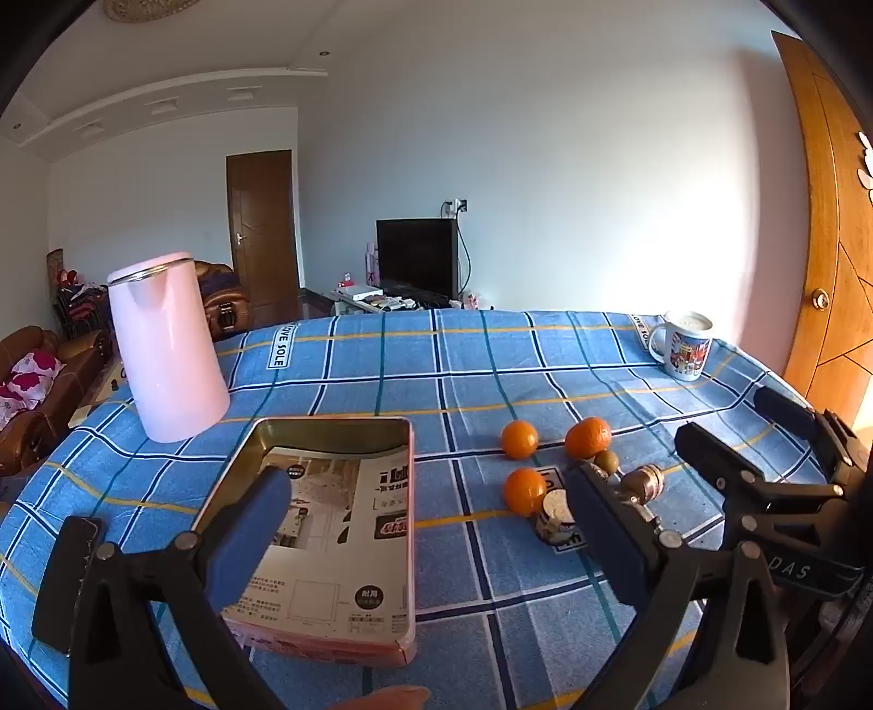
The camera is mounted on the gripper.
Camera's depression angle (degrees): 24
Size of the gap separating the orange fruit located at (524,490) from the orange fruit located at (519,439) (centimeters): 4.3
